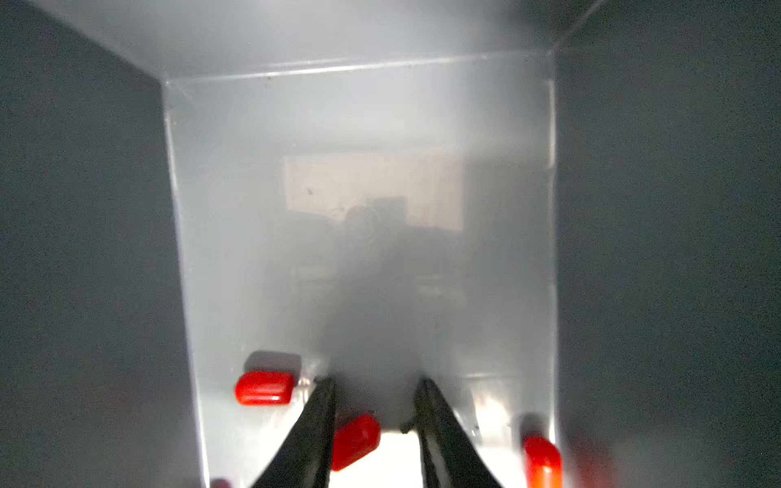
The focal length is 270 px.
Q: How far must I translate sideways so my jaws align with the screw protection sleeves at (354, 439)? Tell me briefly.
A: Looks like 0.9 centimeters left.
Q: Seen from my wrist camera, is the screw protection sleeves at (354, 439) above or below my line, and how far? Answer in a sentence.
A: Go 0.8 centimeters down.
